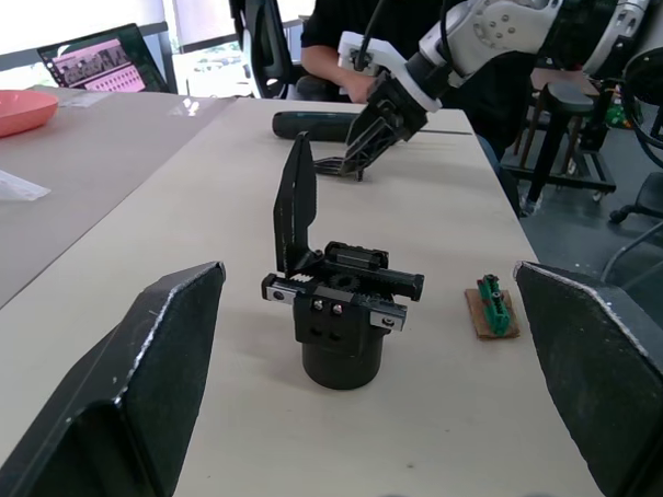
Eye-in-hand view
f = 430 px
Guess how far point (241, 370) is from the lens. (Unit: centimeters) It's about 25.8 centimeters away.
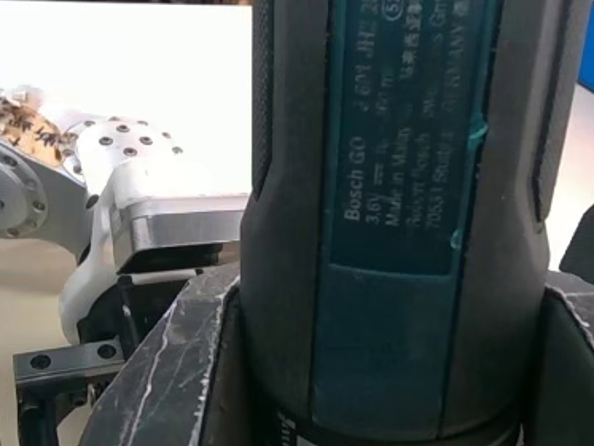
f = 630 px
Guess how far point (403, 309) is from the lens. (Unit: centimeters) It's about 6.6 centimeters away.
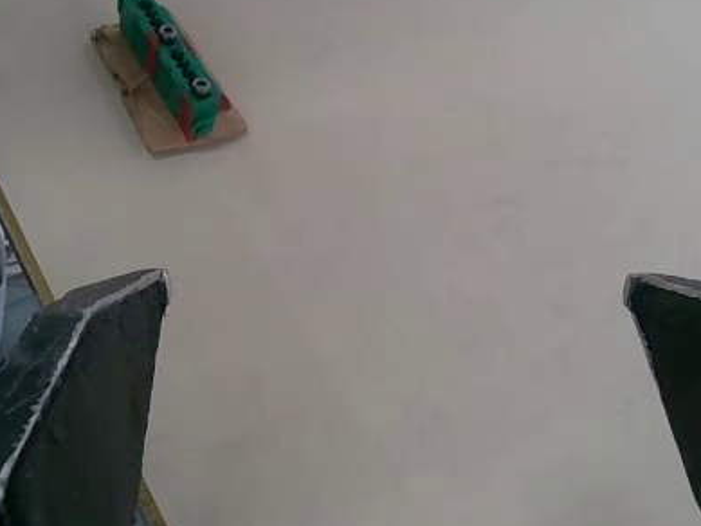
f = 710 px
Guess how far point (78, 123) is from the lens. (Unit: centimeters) It's about 19.8 centimeters away.
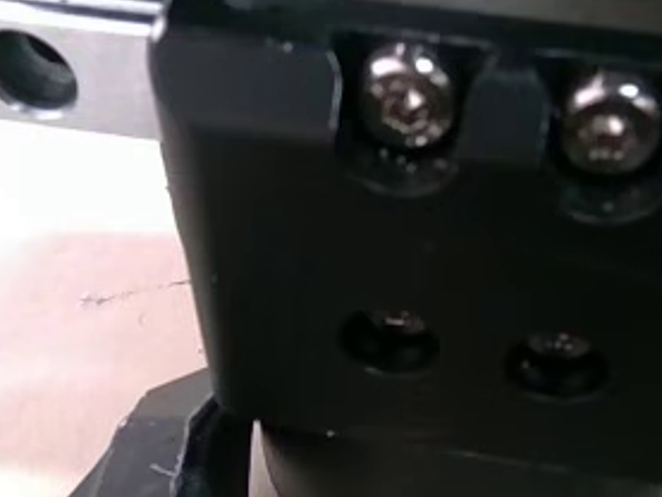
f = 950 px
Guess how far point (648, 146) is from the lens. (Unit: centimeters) It's about 5.1 centimeters away.
